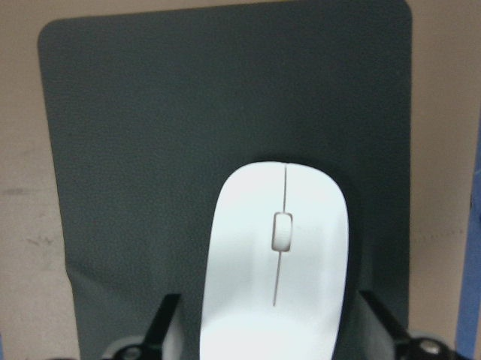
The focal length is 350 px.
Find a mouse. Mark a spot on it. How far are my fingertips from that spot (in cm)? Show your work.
Where the fingertips would meet: at (267, 305), depth ~ 16.0 cm
Mouse: at (276, 270), depth ~ 14.6 cm
Ahead = object depth - fingertip depth = 14.6 - 16.0 = -1.4 cm
Right of the fingertips ~ 0.3 cm
Down from the fingertips ~ -2.0 cm
Total distance = sqrt(ahead**2 + right**2 + down**2) = sqrt((-1.4)**2 + 0.3**2 + (-2.0)**2) = 2.5 cm
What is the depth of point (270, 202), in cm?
14.5
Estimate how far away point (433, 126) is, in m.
0.156
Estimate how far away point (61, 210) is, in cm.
16.9
